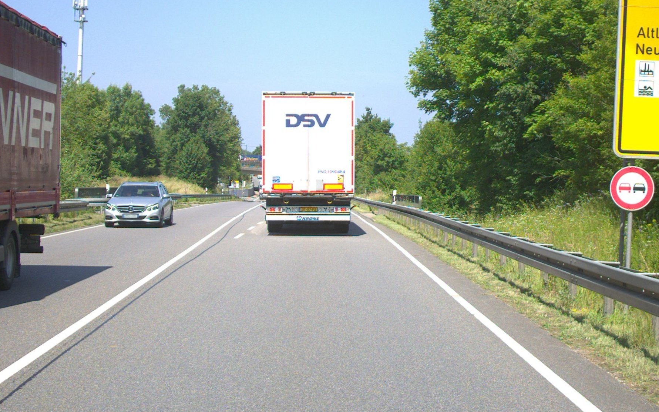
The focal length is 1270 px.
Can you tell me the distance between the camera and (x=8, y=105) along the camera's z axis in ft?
50.3

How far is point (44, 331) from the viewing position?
40.9 ft

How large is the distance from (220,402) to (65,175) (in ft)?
35.9

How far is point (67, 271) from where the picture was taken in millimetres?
20308

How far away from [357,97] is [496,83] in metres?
12.5

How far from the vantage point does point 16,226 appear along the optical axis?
1752 centimetres

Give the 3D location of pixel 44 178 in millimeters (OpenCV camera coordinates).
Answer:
(-3933, -377, 17478)

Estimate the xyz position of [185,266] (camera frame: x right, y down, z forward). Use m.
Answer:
(-2.50, 1.05, 22.05)

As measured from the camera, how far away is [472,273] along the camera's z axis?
2136 centimetres

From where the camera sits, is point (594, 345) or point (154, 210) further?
point (154, 210)

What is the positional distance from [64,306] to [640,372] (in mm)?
7317

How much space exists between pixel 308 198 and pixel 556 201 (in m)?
9.57

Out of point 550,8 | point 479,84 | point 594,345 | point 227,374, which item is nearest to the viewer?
point 227,374

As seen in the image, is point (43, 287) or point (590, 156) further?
point (590, 156)

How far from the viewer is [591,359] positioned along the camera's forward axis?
11.2 m

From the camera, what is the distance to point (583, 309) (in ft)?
50.3

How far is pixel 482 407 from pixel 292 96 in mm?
26005

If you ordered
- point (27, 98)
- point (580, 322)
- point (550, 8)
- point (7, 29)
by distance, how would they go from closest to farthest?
point (580, 322), point (7, 29), point (27, 98), point (550, 8)

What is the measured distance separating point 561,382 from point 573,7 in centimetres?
3176

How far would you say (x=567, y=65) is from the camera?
133 feet

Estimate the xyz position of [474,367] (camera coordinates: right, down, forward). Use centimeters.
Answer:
(121, 133, 1057)

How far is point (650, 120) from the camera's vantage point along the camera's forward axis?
16912 millimetres

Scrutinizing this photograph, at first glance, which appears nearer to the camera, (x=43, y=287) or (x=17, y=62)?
(x=17, y=62)
